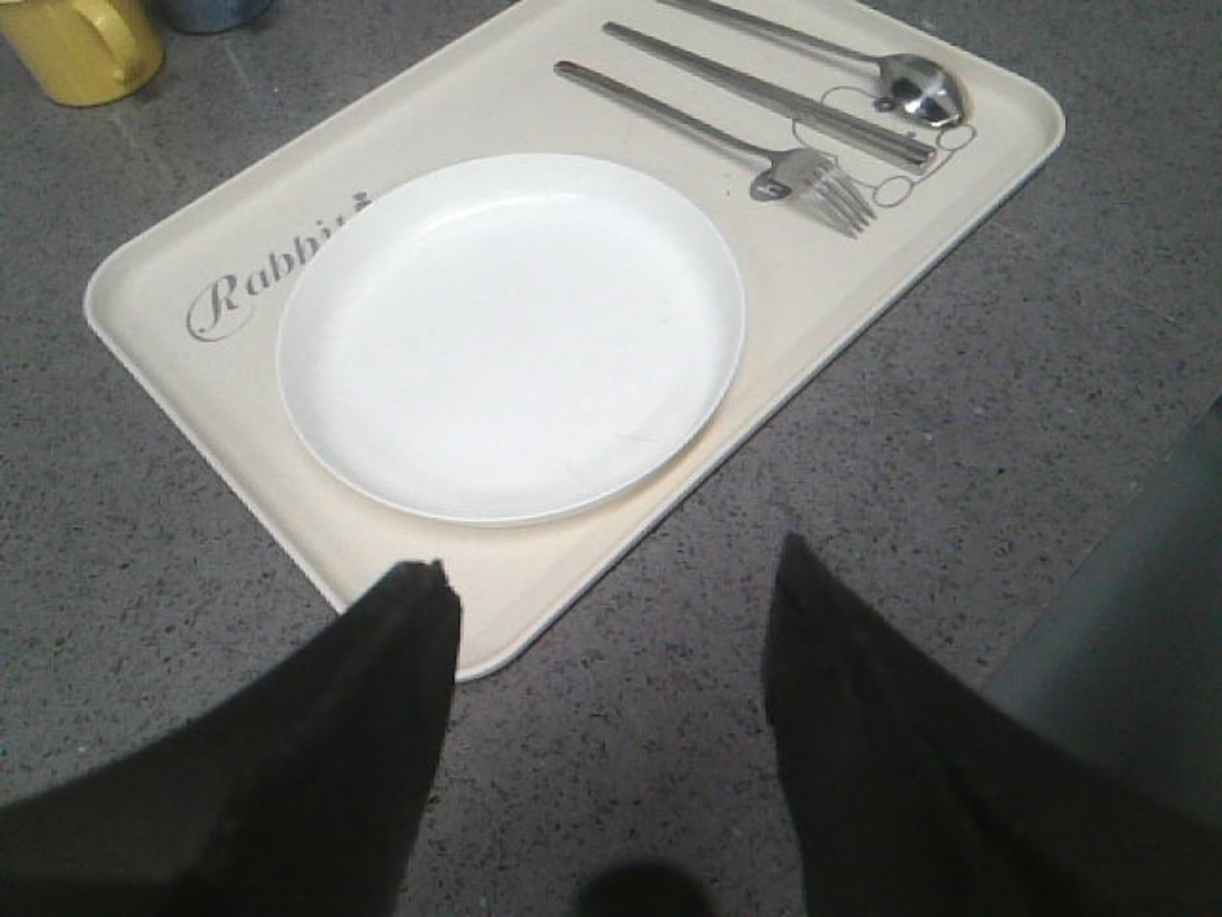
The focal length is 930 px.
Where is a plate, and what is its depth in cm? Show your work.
Location: (510, 339)
Opposite edges: (279, 340), (741, 340)
Apparent size = 741 − 279 = 462 px
True size ≈ 18.1 cm
Distance = focal length × true size / apparent size = 930 × 18.1 / 462 = 36.4 cm
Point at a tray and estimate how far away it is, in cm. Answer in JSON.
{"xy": [184, 304], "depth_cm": 41.3}
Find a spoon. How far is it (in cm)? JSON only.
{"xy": [913, 85], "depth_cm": 43.8}
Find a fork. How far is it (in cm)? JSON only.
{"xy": [804, 176], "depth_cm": 42.5}
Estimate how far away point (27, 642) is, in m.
0.33
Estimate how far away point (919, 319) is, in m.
0.38
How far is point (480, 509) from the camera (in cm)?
33.7
